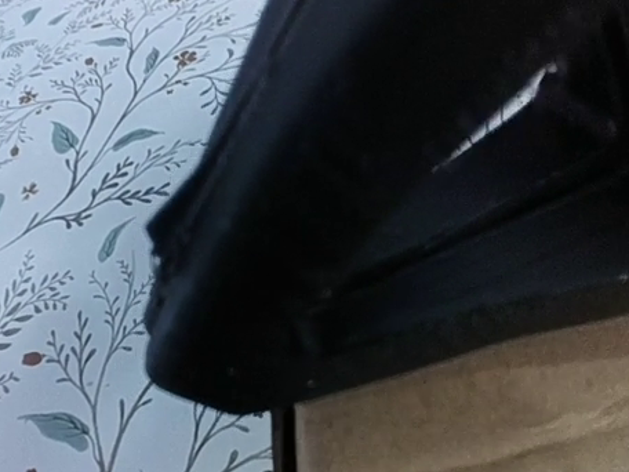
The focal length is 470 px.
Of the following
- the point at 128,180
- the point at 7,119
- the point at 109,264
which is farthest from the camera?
the point at 7,119

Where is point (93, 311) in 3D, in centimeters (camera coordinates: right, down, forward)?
(-9.0, 3.0, 17.5)

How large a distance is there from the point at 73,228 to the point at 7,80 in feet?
0.53

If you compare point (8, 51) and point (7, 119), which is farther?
point (8, 51)

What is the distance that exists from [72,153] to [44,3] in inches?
8.72

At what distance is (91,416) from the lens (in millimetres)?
150

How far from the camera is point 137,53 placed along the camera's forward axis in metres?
0.28

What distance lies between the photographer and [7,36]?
0.30 m

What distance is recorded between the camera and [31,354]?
0.16 meters

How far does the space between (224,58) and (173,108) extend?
0.05m

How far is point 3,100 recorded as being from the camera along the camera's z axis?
0.831 ft

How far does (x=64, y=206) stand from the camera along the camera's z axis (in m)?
0.20

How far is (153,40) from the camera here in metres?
0.28

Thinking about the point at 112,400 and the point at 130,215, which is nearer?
the point at 112,400

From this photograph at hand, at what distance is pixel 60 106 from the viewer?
0.808 ft

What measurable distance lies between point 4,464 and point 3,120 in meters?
0.20

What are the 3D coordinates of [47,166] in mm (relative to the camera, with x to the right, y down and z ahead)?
(-140, -38, 219)

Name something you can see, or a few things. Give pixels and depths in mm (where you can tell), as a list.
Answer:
- cardboard panel (482,436)
- patterned bench (26,202): 205 mm
